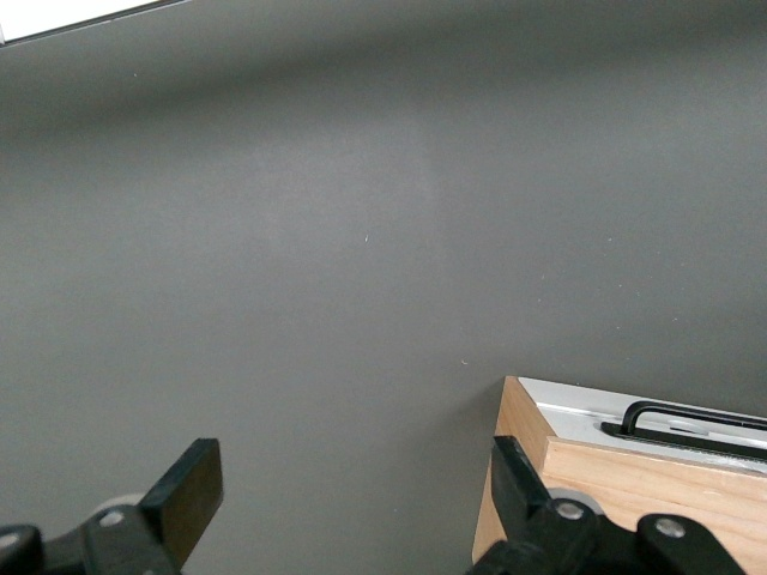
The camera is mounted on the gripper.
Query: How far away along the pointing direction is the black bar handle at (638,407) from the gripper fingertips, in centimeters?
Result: That'd be 27.0 centimeters.
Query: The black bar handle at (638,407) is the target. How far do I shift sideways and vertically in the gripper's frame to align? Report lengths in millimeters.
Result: Move the gripper 249 millimeters to the right and 72 millimeters down.
